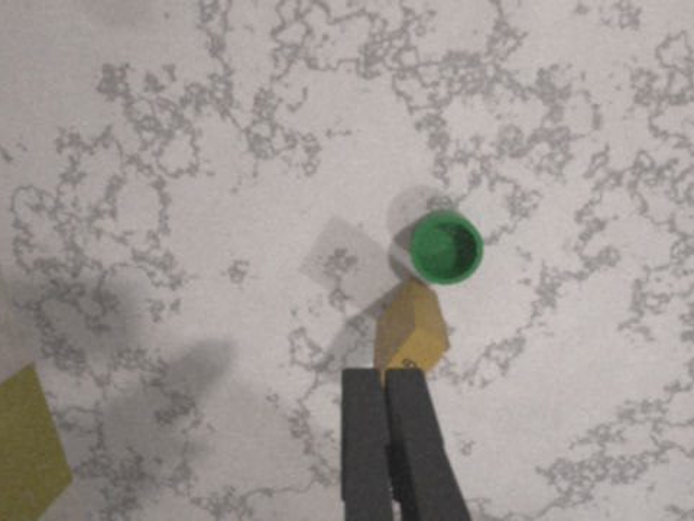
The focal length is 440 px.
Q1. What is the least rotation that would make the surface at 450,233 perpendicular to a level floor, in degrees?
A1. 90°

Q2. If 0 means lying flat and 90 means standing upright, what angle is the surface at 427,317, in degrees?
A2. 90°

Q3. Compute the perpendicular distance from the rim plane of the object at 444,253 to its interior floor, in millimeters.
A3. 20 millimeters

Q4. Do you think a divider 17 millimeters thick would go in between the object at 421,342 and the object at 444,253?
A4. No

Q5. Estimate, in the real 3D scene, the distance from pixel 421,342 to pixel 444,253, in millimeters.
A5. 81 millimeters

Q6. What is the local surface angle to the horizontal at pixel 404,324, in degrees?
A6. 90°

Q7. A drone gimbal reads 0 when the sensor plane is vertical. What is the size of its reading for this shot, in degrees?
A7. 72°

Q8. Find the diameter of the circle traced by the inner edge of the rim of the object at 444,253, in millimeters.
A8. 37 millimeters

